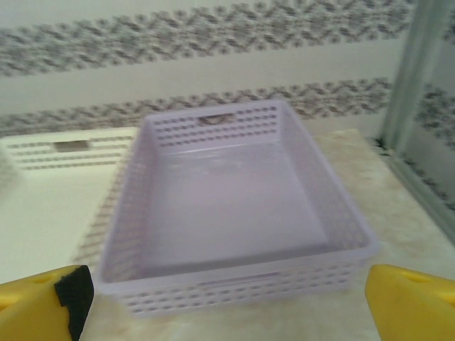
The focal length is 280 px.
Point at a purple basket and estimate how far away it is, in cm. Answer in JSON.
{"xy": [234, 284], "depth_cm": 25.5}
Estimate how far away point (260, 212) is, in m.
0.394
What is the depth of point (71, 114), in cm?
50.2
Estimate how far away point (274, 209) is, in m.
0.397
